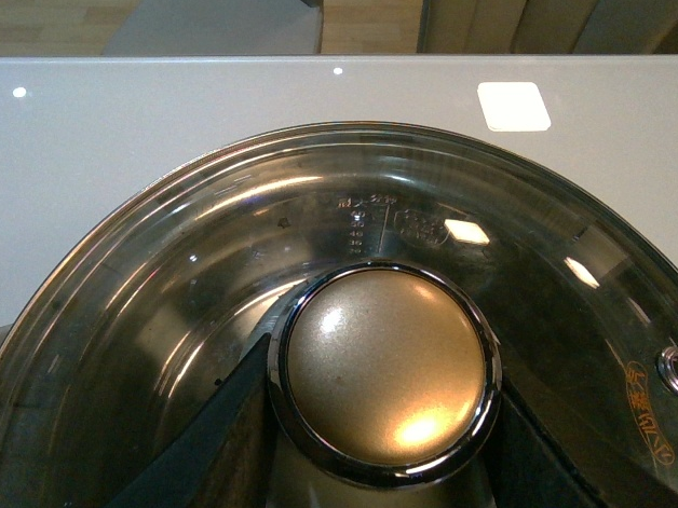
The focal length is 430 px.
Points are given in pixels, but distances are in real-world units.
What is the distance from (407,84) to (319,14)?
0.71 m

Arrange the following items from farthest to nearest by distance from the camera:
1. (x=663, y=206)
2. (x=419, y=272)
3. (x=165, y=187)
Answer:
(x=663, y=206), (x=165, y=187), (x=419, y=272)

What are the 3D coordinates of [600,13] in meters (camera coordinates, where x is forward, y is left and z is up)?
(0.838, -0.508, 0.467)

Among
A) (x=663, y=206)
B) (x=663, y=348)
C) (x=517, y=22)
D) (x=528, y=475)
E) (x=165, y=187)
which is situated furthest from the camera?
(x=517, y=22)

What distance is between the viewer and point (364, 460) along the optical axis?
74 millimetres

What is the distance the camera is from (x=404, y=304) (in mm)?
89

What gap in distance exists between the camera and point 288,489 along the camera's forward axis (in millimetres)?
83

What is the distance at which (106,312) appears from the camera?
16.3 cm

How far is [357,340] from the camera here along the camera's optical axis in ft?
0.28

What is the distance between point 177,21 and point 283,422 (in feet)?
3.81

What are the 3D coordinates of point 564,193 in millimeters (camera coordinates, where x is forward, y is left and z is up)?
(183, -95, 26)

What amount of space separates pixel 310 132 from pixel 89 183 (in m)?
0.27

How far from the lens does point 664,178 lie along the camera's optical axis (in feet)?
1.33

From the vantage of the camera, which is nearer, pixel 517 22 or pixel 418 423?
pixel 418 423

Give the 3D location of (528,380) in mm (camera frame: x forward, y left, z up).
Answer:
(79, -35, -23)

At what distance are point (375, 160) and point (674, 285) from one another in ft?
0.41

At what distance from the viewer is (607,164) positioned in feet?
1.35

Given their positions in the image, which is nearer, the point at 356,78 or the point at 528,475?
the point at 528,475

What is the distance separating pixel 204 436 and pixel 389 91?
1.435ft

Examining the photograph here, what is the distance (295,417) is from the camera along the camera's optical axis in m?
0.08

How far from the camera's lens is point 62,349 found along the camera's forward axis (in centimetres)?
14.0

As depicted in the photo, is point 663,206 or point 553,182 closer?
point 553,182

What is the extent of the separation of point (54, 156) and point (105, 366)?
0.31 meters
